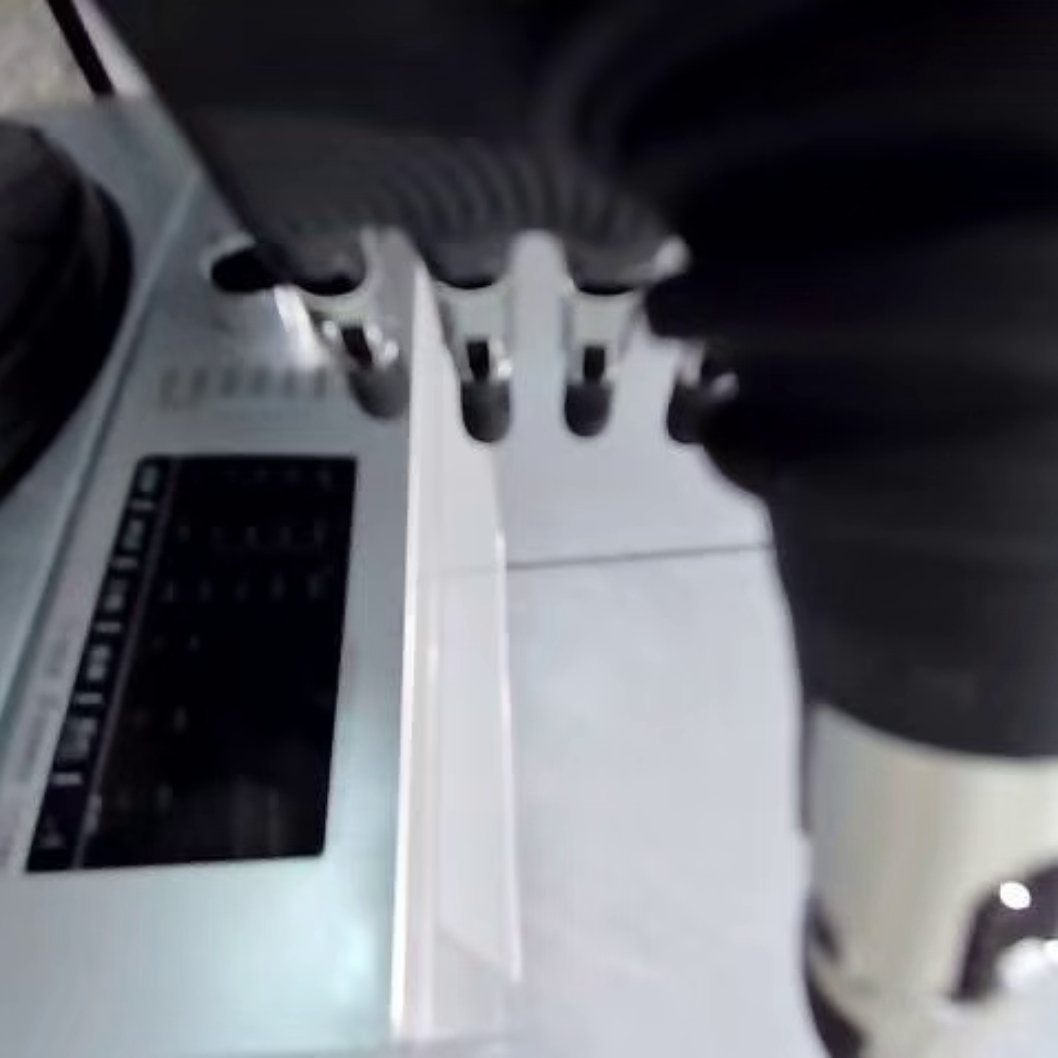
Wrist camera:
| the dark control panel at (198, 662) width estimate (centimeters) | 8.9 |
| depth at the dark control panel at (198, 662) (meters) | 0.232 |
